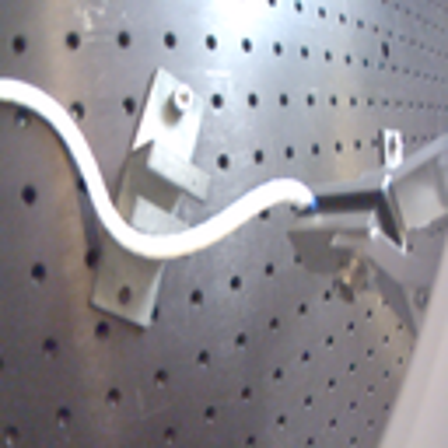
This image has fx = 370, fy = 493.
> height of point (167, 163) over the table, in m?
0.026
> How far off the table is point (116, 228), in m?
0.016
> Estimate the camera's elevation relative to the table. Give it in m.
0.145
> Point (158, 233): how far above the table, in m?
0.025
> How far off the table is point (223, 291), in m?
0.000
